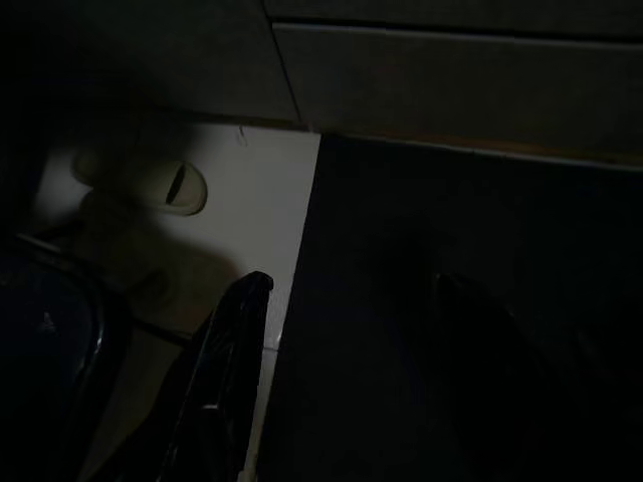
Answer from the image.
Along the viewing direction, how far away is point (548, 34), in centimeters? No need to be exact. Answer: The camera is 43 centimeters from point (548, 34).
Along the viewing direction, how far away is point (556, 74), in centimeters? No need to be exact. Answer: The camera is 48 centimeters from point (556, 74).
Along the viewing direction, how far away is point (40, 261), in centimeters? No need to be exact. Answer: The camera is 38 centimeters from point (40, 261).
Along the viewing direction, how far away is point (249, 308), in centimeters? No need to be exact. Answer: The camera is 9 centimeters from point (249, 308).
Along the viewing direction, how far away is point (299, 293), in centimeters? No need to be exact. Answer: The camera is 70 centimeters from point (299, 293).
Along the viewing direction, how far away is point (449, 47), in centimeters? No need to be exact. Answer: The camera is 47 centimeters from point (449, 47).
